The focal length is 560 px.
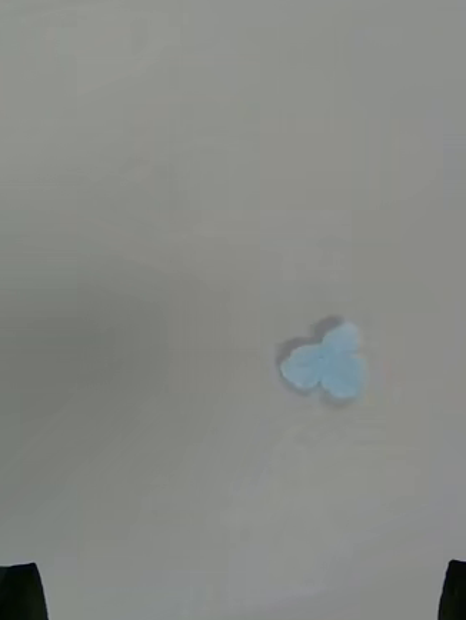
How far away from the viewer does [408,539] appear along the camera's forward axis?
324 mm

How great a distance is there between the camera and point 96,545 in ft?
1.056

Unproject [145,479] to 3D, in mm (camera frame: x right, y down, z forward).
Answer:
(-51, 99, 328)

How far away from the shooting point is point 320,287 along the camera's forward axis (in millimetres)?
348

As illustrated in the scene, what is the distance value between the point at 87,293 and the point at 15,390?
0.072 metres

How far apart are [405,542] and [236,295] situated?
174 millimetres

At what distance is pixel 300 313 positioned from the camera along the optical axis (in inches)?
13.57

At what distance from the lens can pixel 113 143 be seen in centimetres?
36.1

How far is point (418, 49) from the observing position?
0.375 meters

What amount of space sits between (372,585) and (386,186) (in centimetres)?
24.0

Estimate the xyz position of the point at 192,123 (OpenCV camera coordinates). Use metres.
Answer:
(-0.026, -0.122, 0.364)

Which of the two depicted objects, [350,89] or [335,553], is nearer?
[335,553]

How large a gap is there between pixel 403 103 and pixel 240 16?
12.5 cm

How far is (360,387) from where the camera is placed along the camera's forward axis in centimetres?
33.7

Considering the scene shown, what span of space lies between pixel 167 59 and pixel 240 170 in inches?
3.65

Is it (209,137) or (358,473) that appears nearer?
(358,473)

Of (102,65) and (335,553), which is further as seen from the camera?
(102,65)

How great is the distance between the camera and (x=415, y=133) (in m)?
0.365

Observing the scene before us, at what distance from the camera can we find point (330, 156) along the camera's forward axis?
361 mm

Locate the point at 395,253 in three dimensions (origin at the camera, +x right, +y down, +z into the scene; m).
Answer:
(0.101, -0.035, 0.352)

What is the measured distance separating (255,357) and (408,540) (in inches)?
5.40
